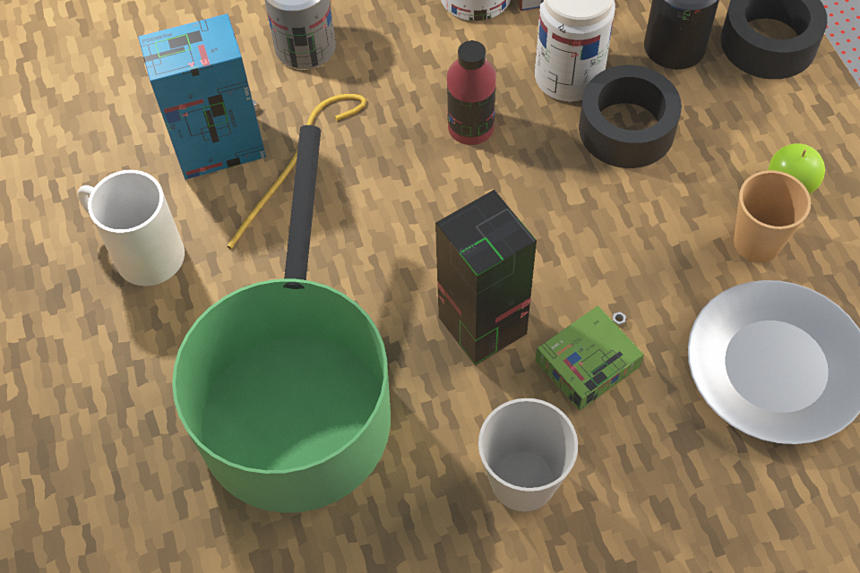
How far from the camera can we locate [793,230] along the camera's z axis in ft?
3.98

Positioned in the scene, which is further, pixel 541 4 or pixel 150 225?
pixel 541 4

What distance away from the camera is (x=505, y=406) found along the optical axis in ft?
3.61

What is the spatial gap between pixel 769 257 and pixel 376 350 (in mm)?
442

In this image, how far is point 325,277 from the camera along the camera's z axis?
4.208 ft

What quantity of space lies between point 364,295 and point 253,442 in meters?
0.20

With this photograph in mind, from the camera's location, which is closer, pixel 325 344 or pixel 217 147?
pixel 325 344

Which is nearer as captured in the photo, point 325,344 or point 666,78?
point 325,344

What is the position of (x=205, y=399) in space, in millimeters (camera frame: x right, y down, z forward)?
(-228, 115, 1206)

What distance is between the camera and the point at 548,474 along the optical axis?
116.1 cm

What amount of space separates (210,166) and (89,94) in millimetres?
197

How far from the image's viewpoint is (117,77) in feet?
4.68

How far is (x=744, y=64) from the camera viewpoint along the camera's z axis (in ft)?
4.59

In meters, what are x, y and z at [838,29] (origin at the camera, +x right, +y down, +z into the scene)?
(0.808, -0.509, 2.340)

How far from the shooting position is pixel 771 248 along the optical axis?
1245 mm

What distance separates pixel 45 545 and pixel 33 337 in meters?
0.23

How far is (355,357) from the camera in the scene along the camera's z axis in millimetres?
1229
